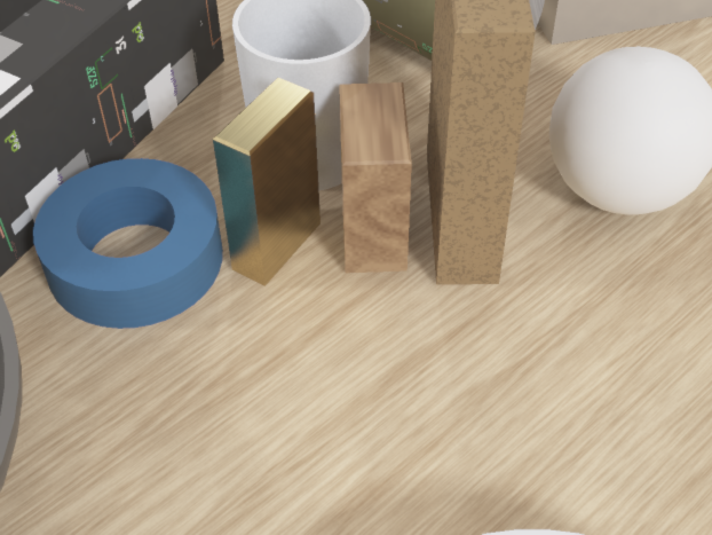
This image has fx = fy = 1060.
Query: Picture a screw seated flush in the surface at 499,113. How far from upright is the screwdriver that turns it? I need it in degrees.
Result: 90 deg.
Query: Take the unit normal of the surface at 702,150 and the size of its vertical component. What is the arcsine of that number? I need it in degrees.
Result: 20 deg.
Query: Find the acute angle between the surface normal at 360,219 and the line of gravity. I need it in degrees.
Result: 90 deg.
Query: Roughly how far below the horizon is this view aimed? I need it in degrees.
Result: 49 deg.
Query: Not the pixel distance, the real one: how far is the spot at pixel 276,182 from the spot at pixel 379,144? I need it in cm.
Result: 3cm.
